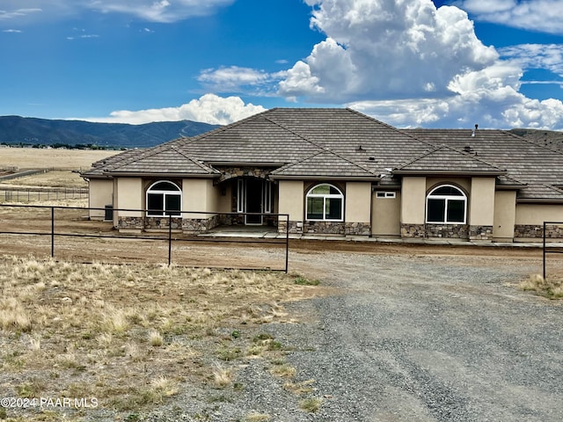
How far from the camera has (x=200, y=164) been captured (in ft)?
81.6

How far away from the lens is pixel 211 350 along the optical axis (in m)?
8.47

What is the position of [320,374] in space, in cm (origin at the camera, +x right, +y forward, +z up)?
(55, 742, -229)

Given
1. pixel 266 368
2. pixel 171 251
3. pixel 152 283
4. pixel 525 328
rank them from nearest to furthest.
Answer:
pixel 266 368, pixel 525 328, pixel 152 283, pixel 171 251

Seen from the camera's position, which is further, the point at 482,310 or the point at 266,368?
the point at 482,310

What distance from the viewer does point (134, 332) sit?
936 centimetres

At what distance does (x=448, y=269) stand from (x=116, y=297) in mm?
10392

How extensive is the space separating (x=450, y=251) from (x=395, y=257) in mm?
3247

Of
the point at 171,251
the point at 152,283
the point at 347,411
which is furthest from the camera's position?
the point at 171,251

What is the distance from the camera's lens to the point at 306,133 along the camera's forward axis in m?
29.5

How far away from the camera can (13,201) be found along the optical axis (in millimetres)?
45375

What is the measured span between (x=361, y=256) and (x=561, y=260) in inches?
291

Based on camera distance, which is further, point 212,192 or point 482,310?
point 212,192

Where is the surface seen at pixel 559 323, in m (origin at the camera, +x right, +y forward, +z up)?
(5.47, 10.42, -2.21)

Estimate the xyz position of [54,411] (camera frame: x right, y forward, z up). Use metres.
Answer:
(-2.62, 6.10, -2.31)

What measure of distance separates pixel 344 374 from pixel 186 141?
900 inches

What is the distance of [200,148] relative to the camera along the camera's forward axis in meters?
27.3

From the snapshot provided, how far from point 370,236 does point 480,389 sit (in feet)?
57.4

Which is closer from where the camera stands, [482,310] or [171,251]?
[482,310]

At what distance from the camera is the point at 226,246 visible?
841 inches

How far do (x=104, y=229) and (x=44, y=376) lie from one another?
19532 millimetres

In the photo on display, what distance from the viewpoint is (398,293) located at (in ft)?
43.1

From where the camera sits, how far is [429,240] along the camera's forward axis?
78.1 ft
